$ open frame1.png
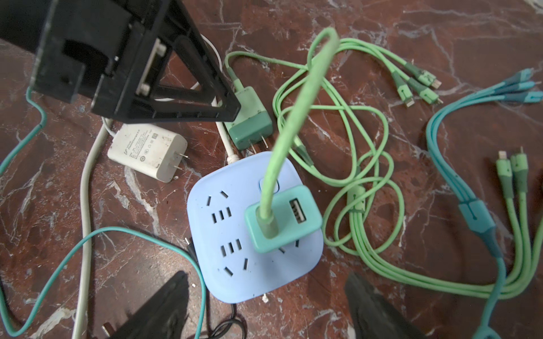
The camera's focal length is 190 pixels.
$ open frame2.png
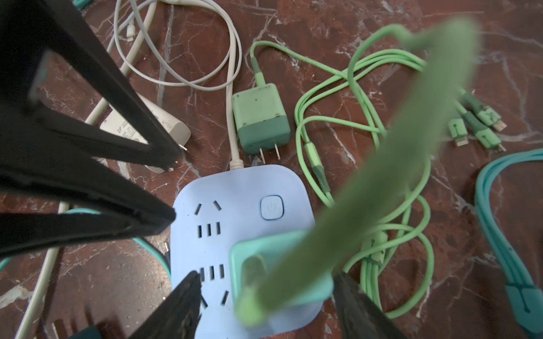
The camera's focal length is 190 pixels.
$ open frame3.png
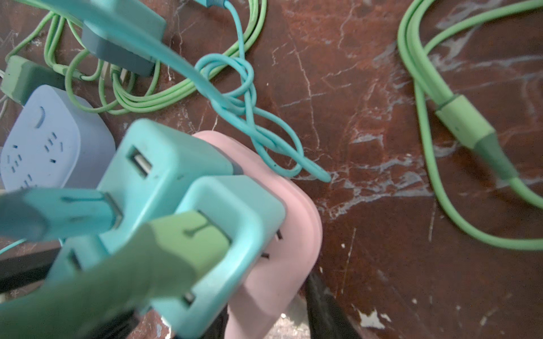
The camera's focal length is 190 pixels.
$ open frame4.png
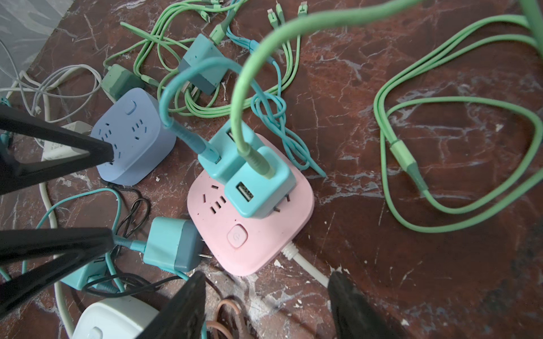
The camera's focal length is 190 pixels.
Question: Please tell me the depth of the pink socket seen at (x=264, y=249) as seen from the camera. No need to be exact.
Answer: 0.15 meters

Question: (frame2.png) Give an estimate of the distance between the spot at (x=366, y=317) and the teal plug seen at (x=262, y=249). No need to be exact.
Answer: 0.04 meters

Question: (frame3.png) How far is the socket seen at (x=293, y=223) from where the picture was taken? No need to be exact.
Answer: 0.09 meters

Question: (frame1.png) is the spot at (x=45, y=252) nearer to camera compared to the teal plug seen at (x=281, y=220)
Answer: no

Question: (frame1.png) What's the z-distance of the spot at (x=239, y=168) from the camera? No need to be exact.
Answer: 0.17 meters

